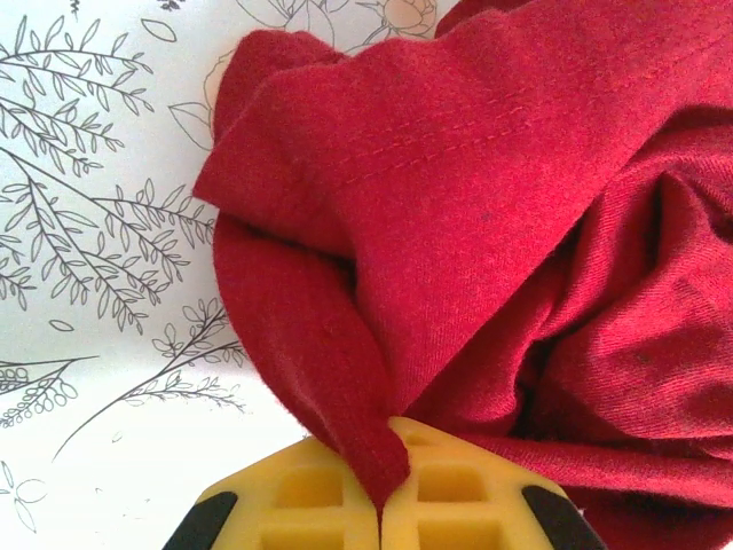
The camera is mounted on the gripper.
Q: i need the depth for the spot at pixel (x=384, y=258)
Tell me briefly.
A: From the lens, the spot at pixel (x=384, y=258) is about 3.4 in away.
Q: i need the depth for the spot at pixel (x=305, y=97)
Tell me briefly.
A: From the lens, the spot at pixel (x=305, y=97) is about 3.3 in away.
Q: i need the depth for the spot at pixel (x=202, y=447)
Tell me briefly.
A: From the lens, the spot at pixel (x=202, y=447) is about 5.1 in away.
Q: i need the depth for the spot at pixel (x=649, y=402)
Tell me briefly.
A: From the lens, the spot at pixel (x=649, y=402) is about 4.2 in away.
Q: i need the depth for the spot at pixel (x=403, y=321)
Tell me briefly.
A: From the lens, the spot at pixel (x=403, y=321) is about 3.5 in away.
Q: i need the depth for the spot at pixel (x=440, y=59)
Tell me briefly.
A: From the lens, the spot at pixel (x=440, y=59) is about 3.6 in away.
